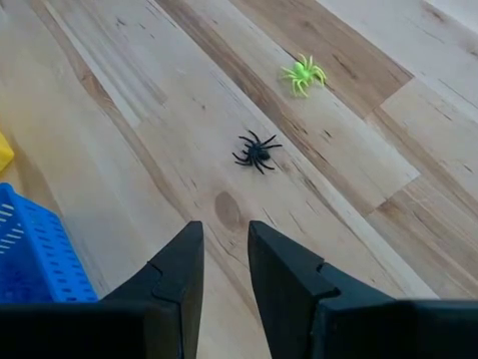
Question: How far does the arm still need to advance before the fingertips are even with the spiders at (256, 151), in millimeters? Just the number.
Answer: 132

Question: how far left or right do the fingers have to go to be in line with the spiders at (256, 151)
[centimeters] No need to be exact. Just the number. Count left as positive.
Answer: -3

